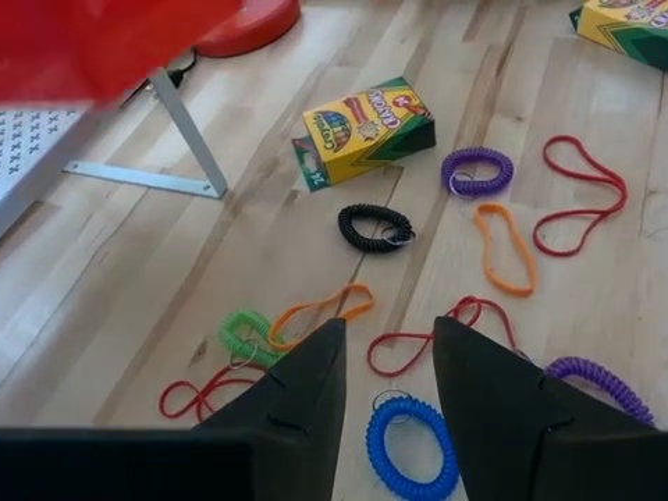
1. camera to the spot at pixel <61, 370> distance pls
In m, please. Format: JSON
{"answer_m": 0.334}
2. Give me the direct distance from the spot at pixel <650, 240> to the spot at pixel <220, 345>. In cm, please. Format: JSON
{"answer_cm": 29.7}
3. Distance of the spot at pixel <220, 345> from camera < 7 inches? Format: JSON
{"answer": false}
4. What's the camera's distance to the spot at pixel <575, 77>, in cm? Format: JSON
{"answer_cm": 38.9}
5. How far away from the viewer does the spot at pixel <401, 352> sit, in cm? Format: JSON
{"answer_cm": 28.2}
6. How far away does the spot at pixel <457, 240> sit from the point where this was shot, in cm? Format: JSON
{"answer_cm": 32.1}
